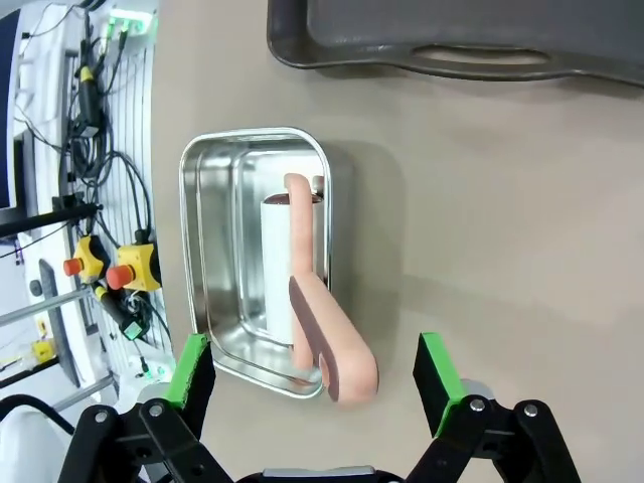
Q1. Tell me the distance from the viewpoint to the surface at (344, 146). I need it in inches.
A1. 9.9 inches

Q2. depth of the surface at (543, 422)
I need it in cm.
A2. 8.0 centimeters

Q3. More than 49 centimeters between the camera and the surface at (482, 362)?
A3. Nope

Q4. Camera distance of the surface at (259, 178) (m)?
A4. 0.291 meters

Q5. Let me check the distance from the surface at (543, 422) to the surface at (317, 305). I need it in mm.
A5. 113 millimeters

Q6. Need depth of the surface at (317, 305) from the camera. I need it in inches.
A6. 6.7 inches

